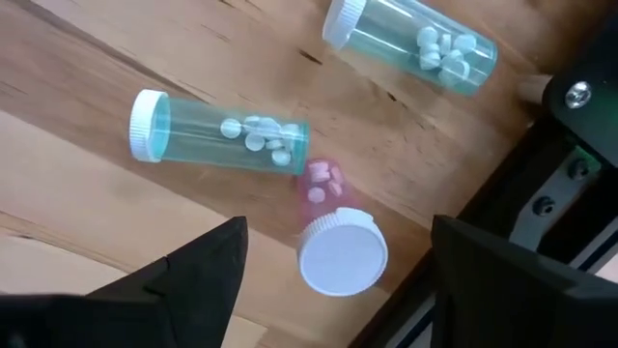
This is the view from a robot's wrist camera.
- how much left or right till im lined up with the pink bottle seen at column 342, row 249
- left 0.3 cm
